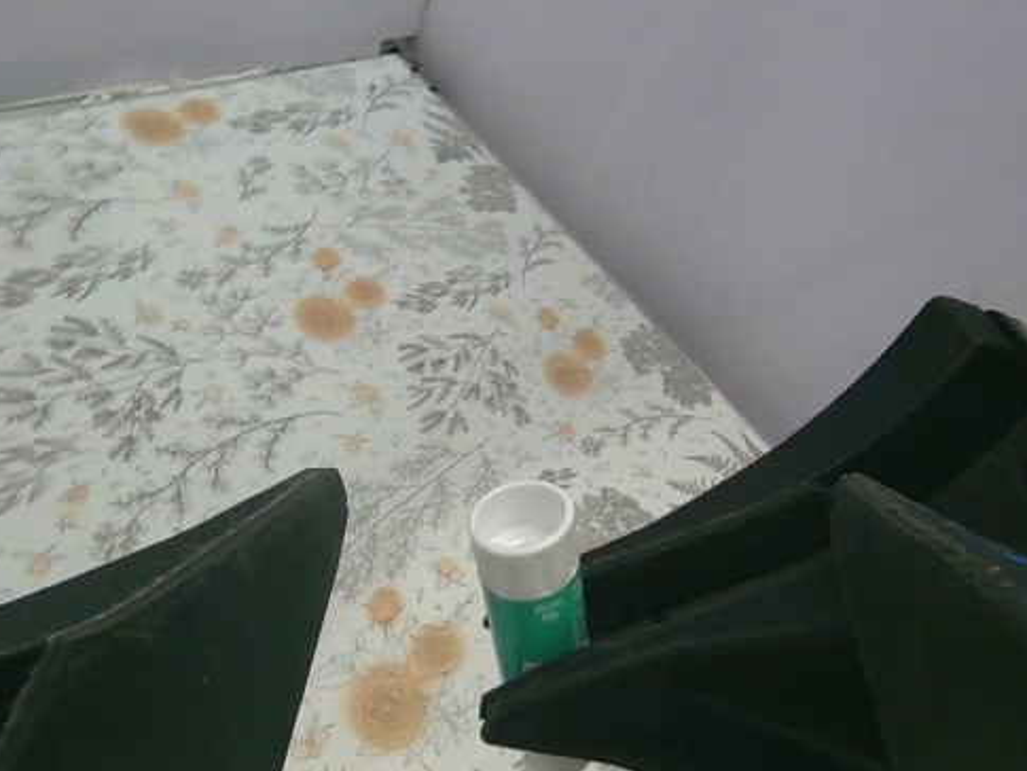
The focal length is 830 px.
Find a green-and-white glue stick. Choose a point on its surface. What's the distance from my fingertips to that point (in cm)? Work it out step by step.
Where the fingertips would meet: pixel (585, 491), depth: about 14.9 cm
Green-and-white glue stick: pixel (521, 541), depth: about 14.6 cm
Forward = object depth - fingertip depth = 14.6 - 14.9 = -0.3 cm
Right of the fingertips: about -1.1 cm
Down from the fingertips: about 0.8 cm
Straight-line distance = sqrt(forward^2 + right^2 + down^2) = sqrt((-0.3)^2 + (-1.1)^2 + 0.8^2) = 1.4 cm
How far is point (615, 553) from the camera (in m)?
0.176
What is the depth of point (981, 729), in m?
0.092
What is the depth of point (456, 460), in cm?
55.0
